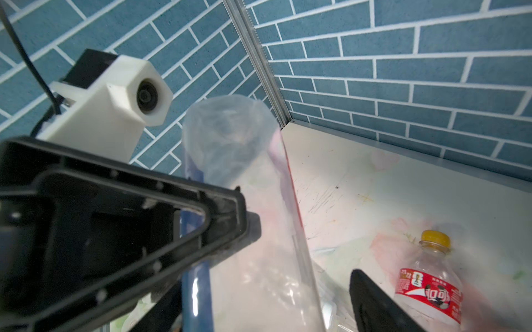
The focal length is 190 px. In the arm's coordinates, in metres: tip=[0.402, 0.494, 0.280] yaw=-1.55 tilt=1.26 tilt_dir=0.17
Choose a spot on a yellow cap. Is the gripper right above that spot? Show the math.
Yellow cap: pixel (435, 236)
Going straight down, the gripper lands: below the image
Error right in the image ≈ 0.150 m
Error up in the image ≈ 0.087 m
Image right, in the arm's axes = (cos(yaw), sin(yaw)) = (cos(-1.55), sin(-1.55)) = (0.021, -1.000)
Image up, in the arm's axes = (-sin(yaw), cos(yaw)) = (1.000, 0.021)
Move = error right × image right + error up × image up = 0.150 × (0.021, -1.000) + 0.087 × (1.000, 0.021) = (0.090, -0.148) m
Target = tip + move = (0.402, 0.494) + (0.090, -0.148) = (0.492, 0.346) m
Distance to move = √(0.090² + (-0.148)²) = 0.173 m
Lined up (within 0.02 m)? 0.173 ≥ 0.02, so no
